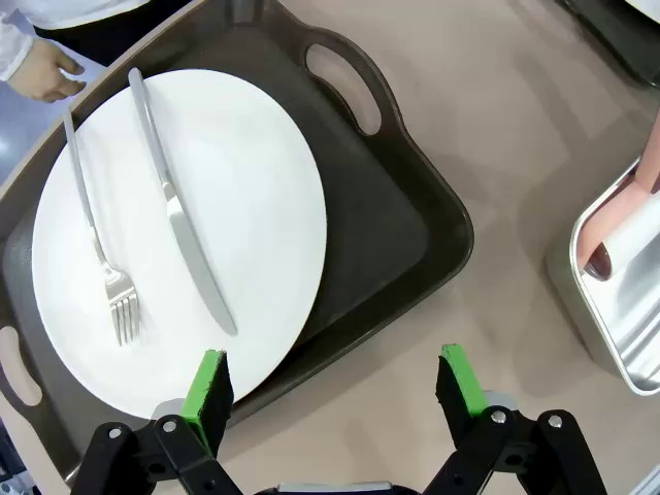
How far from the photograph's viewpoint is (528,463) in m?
0.091

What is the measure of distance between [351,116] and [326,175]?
0.047 m

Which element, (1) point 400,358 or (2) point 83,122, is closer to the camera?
(1) point 400,358

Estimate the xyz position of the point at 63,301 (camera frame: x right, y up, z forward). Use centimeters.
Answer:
(-21.4, -3.9, 24.8)

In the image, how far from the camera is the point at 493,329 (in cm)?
22.5

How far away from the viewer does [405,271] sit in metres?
0.234

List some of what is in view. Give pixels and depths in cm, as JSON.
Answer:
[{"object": "knife", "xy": [180, 221], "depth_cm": 24.2}, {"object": "fork", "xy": [94, 228], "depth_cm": 24.1}]

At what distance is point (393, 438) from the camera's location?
225 mm

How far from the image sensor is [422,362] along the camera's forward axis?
229 millimetres

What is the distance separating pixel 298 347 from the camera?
23.7cm

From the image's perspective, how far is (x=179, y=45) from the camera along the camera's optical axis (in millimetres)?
261

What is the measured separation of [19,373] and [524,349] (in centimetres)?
44.8

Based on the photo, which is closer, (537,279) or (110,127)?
(537,279)

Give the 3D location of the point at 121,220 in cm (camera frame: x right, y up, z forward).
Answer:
(-15.4, 2.4, 24.8)

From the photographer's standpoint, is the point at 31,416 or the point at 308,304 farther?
the point at 31,416

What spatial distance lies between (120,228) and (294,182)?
0.137m

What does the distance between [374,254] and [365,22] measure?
0.187 metres

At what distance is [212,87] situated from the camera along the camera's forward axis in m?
0.245
